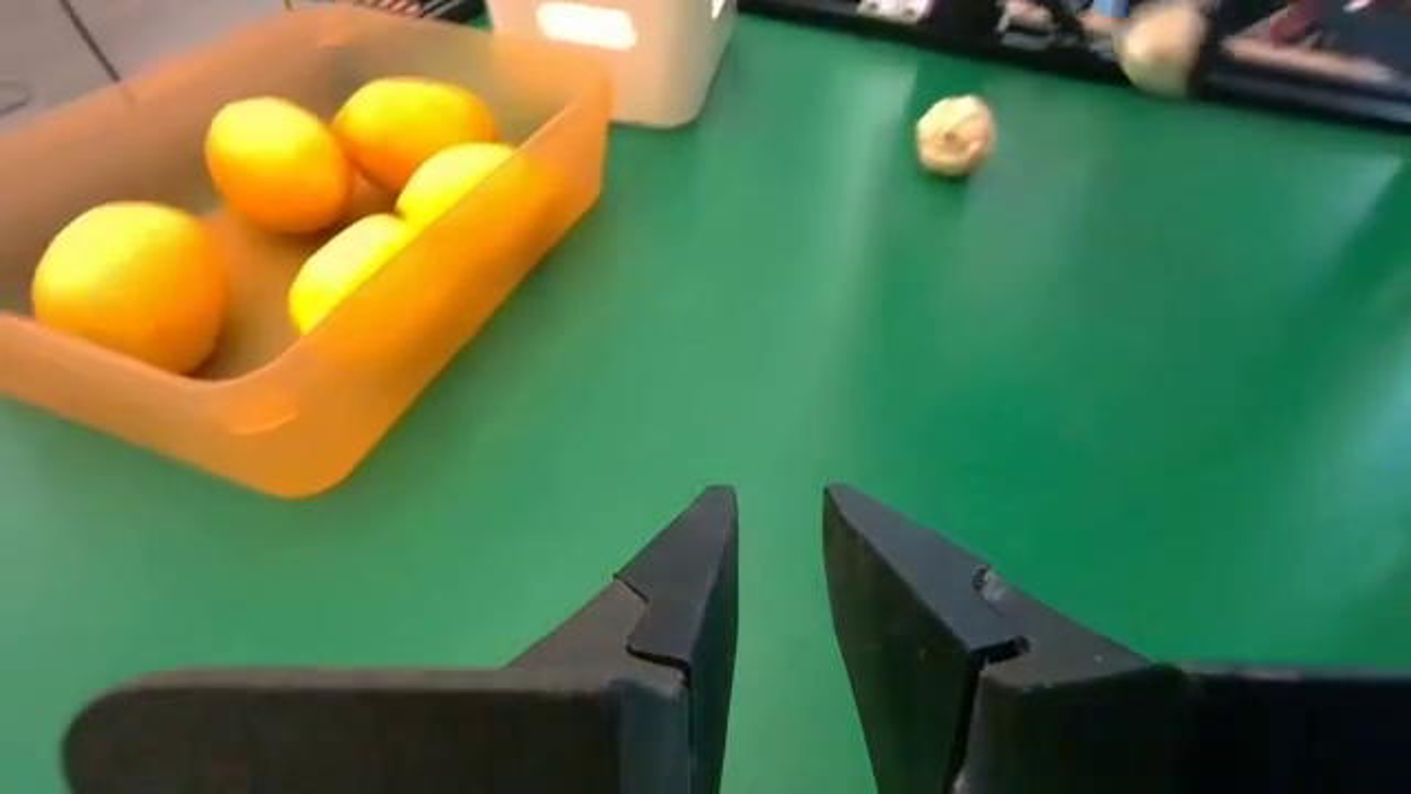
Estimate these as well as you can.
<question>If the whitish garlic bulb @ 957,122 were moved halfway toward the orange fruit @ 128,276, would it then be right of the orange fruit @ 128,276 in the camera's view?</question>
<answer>yes</answer>
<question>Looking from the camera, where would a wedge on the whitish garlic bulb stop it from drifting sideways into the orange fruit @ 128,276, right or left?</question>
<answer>left</answer>
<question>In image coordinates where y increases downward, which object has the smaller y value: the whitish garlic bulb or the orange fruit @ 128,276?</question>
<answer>the whitish garlic bulb</answer>
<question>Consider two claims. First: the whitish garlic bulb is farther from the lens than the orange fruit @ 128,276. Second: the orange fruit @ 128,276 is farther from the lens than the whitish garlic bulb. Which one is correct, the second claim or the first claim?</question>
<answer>the first claim</answer>
